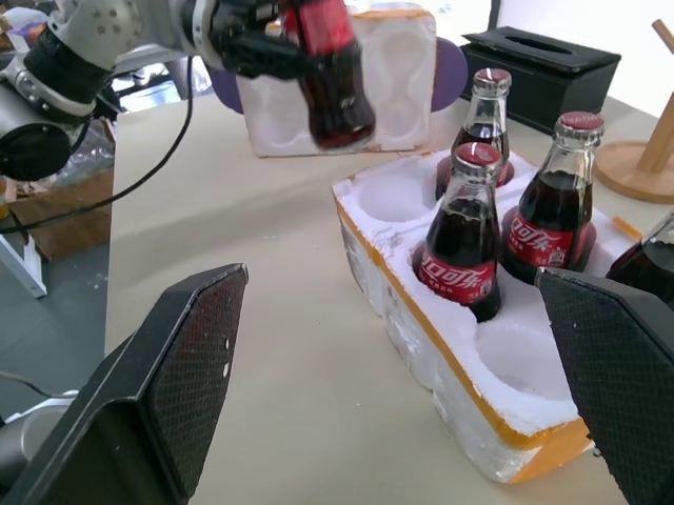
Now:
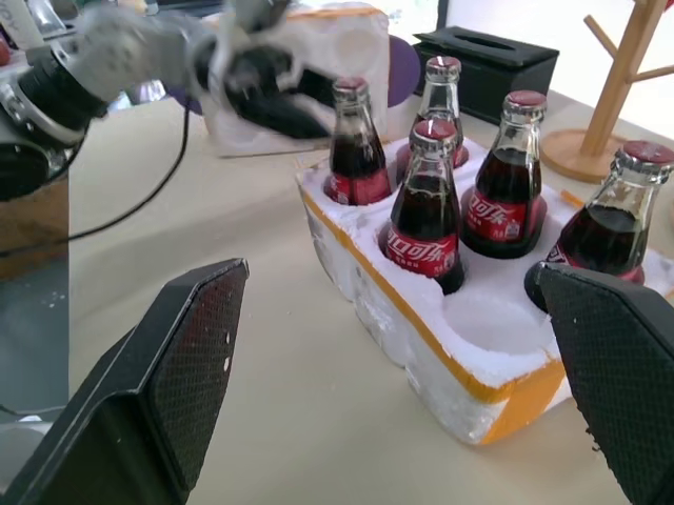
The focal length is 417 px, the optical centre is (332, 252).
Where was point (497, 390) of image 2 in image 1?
[529, 438]
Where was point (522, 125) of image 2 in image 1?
[575, 150]
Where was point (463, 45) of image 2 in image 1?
[515, 48]
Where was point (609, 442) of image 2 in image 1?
on the gripper
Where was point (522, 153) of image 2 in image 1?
[573, 176]
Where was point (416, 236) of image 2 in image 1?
[452, 261]
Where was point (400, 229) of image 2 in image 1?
[435, 253]
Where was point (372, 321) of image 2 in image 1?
[401, 341]
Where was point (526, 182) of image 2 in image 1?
[575, 208]
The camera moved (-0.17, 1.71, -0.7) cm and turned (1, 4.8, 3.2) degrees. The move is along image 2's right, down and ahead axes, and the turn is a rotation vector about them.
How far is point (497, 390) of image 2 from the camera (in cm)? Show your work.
Same point in image 1: (529, 438)
Lens distortion: small
Corrected for the turn = (529, 438) rotated by (-1, -4.8, -3.2) degrees = (499, 430)
Shift in y = 430 − 390 = 40 px
Pixels from centre = 430 − 252 = 178 px
Depth = (focal length × move down − pixels from centre × move ahead) / shift = (417 × 1.71 − 178 × (-0.7)) / 40 = (713.07 − (-124.6)) / 40 = 837.67 / 40 = 20.9 cm
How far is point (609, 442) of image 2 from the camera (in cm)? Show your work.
Same point in image 1: it moves with the camera, so can't triangulate
Depth by eye ≈ 7.4 cm
